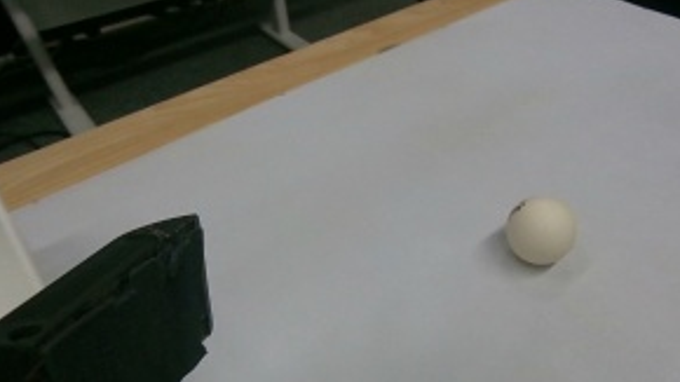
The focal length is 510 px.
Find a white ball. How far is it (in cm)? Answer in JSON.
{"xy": [542, 219], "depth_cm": 28.1}
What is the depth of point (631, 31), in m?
0.531
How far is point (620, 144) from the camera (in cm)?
38.9
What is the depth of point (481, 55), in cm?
49.2
